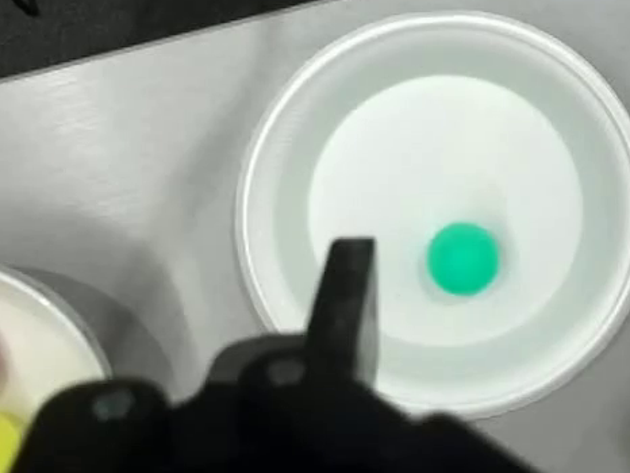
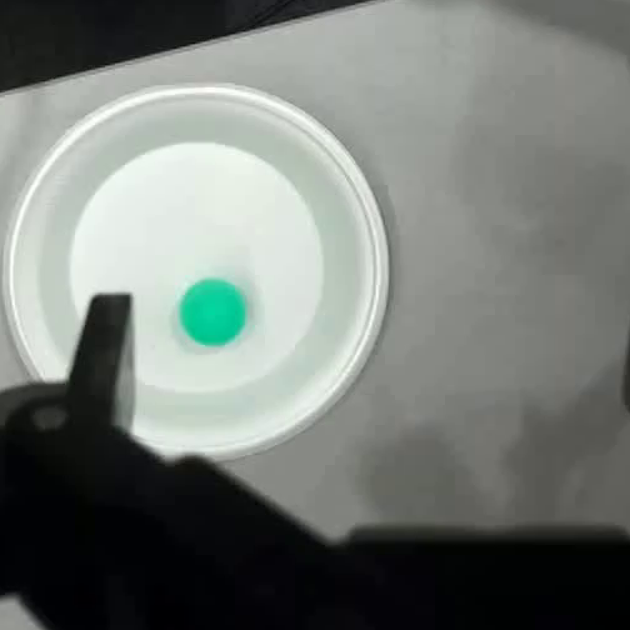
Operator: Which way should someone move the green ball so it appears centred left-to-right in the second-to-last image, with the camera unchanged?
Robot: left
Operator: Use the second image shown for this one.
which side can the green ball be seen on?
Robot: left
